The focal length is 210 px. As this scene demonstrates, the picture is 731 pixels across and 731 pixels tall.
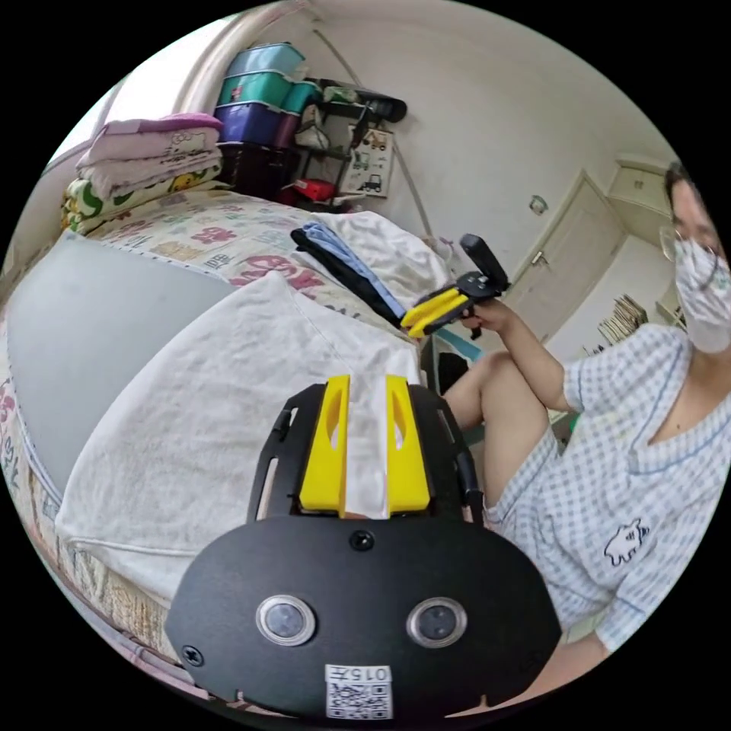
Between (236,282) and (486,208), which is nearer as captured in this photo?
(236,282)

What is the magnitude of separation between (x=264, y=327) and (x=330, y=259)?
0.37 meters

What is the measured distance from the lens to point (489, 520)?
500 mm

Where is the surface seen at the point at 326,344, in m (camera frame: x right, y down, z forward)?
(-0.084, -0.057, 0.426)

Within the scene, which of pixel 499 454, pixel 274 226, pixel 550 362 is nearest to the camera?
pixel 550 362

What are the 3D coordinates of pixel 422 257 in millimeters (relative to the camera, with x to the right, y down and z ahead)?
(193, -405, 678)

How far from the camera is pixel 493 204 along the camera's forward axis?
6.007ft

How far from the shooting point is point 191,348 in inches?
11.39

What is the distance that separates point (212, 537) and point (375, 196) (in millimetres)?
2900

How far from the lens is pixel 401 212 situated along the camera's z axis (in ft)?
7.05

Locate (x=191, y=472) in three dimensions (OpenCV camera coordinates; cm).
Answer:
(-22.2, 12.5, 19.8)

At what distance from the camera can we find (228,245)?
0.57m

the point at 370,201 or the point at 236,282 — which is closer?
the point at 236,282

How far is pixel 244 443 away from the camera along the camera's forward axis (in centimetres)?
25.0

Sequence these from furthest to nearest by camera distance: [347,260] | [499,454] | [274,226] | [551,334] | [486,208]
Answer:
[551,334], [486,208], [274,226], [347,260], [499,454]

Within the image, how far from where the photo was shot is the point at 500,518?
461 mm

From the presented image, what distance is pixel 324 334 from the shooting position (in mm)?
440

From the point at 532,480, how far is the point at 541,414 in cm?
17.6

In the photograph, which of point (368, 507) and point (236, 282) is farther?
point (236, 282)

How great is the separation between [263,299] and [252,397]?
246mm

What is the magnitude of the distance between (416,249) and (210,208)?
1091 mm

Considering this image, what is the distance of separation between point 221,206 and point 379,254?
101.8 cm

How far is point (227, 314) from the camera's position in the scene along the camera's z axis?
0.36m
